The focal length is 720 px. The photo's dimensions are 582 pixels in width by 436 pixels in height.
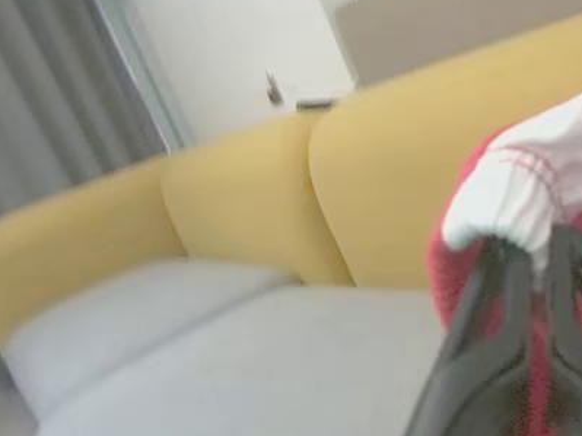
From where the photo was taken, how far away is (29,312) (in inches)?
107.54

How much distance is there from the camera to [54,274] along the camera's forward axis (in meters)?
2.734

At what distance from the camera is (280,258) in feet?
6.407

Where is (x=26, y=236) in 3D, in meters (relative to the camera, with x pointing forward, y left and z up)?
(2.718, 0.822, -0.058)

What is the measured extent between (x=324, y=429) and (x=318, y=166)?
33.12 inches

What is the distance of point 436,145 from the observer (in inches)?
45.28

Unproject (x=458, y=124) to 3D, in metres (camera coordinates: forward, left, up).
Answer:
(1.084, -0.249, 0.144)

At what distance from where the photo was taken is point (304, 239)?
177.6cm

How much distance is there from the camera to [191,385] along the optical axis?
1.193 m

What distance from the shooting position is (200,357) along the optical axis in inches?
51.63

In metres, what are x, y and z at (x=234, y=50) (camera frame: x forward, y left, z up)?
(2.514, 0.176, 0.554)

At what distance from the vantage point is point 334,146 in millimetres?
1516

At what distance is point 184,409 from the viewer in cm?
110.6

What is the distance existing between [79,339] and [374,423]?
1338mm
